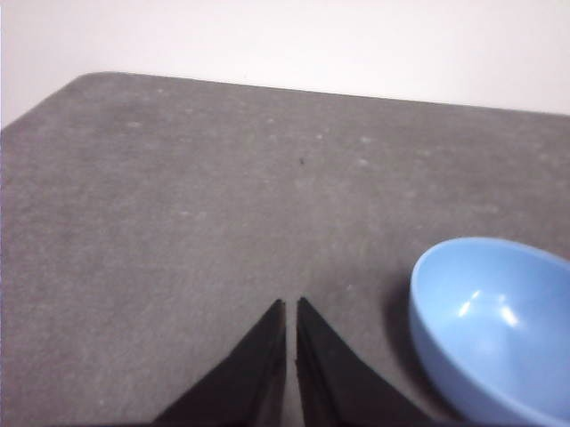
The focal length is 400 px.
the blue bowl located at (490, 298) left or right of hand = Right
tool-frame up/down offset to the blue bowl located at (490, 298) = Down: 0.09 meters
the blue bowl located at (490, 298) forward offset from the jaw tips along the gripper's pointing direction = 0.15 meters
